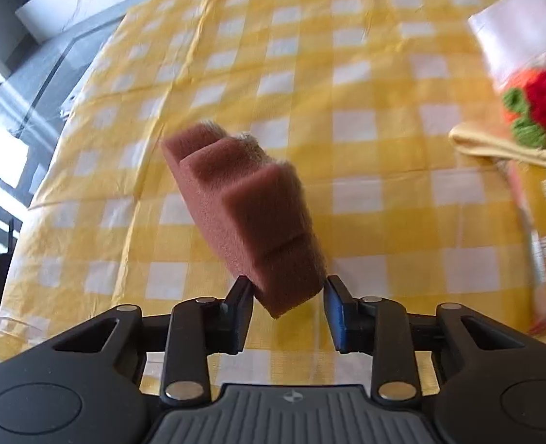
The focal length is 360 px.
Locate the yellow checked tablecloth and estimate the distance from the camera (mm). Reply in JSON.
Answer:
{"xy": [291, 45], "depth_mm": 305}

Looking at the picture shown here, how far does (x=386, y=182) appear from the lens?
0.219 meters

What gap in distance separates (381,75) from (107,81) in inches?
12.50

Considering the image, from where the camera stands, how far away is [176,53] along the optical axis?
1.174ft

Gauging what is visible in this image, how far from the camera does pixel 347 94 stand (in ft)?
0.848

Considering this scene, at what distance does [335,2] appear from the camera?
321mm

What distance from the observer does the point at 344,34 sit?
29.3 centimetres

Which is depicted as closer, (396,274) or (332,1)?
(396,274)

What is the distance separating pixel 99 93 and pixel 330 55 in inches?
10.71

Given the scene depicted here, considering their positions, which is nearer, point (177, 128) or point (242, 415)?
point (242, 415)

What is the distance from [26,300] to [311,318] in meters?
0.257

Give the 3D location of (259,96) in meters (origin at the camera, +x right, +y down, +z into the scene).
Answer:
(-0.011, -0.102, 0.284)

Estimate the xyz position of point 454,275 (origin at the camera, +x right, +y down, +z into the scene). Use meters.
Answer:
(0.100, 0.031, 0.182)

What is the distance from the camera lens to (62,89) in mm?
1322

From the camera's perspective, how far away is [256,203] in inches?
5.26

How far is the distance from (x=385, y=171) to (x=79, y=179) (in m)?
0.275

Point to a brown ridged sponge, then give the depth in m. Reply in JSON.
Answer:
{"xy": [242, 205], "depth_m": 0.133}

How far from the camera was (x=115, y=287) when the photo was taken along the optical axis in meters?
0.245

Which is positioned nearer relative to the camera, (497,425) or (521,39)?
(497,425)
